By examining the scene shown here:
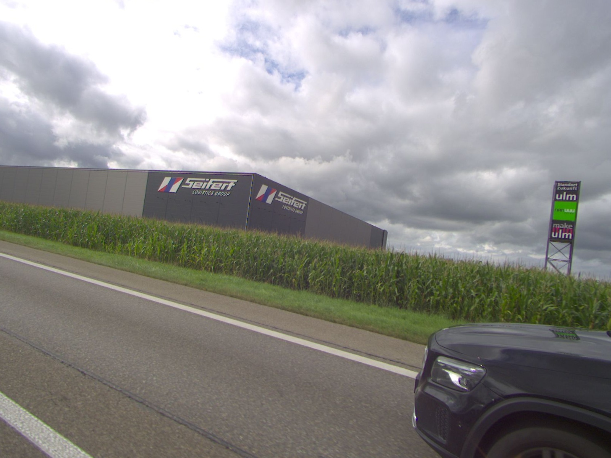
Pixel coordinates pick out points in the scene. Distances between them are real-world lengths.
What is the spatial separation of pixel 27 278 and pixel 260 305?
5054 mm

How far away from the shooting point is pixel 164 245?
1682 cm

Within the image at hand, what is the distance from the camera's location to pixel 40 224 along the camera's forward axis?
22146 millimetres

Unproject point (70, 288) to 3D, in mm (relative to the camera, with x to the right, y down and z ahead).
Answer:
(-4803, 1174, 7444)

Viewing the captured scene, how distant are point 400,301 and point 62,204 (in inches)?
918

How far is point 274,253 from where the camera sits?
1502 cm

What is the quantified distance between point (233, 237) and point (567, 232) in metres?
78.2

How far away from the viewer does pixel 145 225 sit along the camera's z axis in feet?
67.3

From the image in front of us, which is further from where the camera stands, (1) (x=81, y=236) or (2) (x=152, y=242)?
(1) (x=81, y=236)

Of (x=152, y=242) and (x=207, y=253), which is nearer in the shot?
(x=207, y=253)

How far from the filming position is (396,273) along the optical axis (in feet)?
40.8

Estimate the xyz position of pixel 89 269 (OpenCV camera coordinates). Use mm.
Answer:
(-6277, 1127, 10597)

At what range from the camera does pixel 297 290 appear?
1324cm

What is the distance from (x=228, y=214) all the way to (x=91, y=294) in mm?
68256

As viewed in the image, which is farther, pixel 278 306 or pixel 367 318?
pixel 278 306

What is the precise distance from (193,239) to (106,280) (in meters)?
8.75

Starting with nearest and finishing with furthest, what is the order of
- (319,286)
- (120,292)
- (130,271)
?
(120,292), (130,271), (319,286)

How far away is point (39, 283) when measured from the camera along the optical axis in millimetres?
7464

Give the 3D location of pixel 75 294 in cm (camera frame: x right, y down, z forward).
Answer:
(-435, 119, 688)

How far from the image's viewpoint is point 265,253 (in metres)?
14.5

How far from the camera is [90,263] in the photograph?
1251 centimetres

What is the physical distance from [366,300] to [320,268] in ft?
6.66

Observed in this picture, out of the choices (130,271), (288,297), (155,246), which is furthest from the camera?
(155,246)
